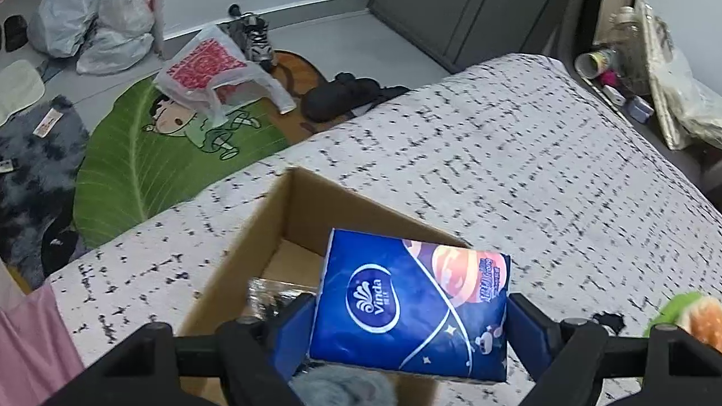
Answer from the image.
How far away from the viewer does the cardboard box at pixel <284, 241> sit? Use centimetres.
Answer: About 37 cm
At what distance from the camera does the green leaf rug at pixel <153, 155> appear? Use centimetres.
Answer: About 89 cm
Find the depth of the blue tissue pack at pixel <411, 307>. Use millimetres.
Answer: About 138 mm
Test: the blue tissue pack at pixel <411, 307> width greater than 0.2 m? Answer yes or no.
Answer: No
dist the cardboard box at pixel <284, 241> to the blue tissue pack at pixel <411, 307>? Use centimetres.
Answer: About 26 cm
